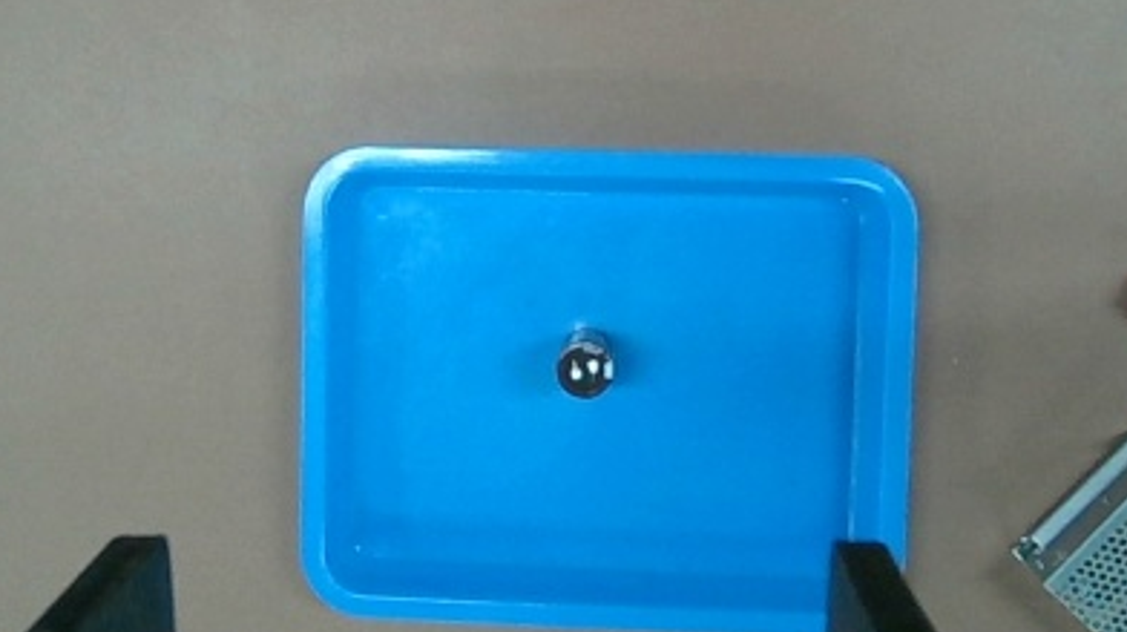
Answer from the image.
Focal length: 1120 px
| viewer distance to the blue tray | 63.7 centimeters |
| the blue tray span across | 33.1 centimeters |
